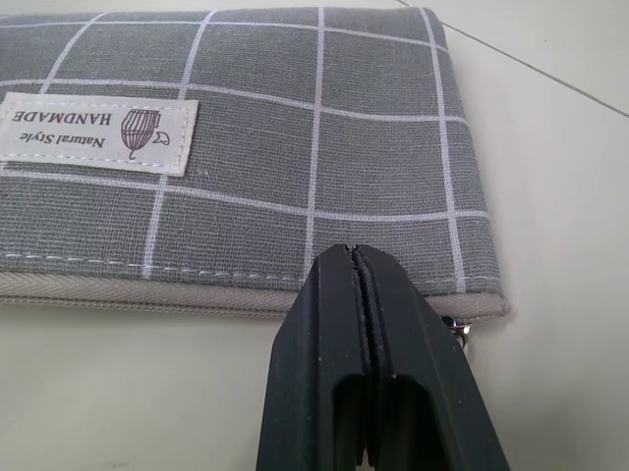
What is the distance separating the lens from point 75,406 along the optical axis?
85mm

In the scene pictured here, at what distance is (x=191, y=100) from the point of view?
0.112 metres

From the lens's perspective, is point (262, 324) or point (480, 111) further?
point (480, 111)

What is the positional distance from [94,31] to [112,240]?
79 millimetres

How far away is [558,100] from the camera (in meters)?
0.144

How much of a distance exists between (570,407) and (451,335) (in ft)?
0.149

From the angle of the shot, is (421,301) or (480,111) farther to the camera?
(480,111)

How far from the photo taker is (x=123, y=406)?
85mm

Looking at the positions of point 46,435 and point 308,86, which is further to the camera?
point 308,86

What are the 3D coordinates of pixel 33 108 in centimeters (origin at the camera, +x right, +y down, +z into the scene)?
(-7.7, -3.6, 10.7)

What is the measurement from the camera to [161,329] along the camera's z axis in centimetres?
9.3

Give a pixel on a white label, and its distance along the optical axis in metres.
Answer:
(99, 134), 0.103 metres

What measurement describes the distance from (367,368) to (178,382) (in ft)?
0.155

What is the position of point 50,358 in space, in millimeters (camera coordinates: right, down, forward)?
(-60, 28, 88)

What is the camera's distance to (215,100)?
0.113m

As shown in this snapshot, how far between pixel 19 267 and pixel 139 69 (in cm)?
6.6

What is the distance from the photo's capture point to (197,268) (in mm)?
91

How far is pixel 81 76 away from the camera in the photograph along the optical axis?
0.114m
